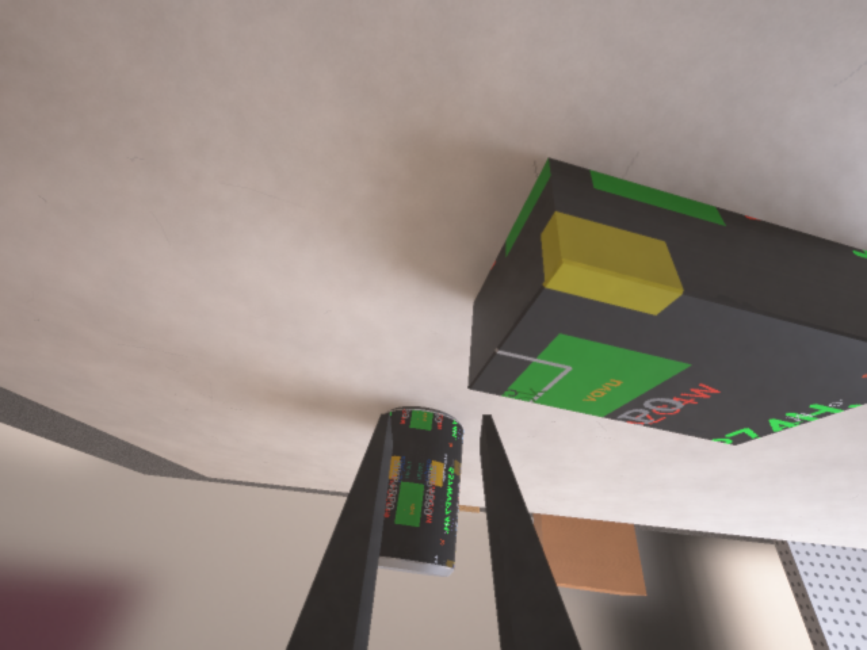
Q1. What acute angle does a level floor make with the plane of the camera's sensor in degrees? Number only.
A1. 54

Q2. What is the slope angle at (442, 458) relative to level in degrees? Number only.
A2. 90

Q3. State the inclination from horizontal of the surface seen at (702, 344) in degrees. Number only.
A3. 0

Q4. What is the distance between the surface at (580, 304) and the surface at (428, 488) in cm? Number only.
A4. 20.2

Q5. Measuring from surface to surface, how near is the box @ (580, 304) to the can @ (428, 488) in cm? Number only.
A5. 13.6

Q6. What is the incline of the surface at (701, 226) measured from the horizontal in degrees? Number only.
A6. 90

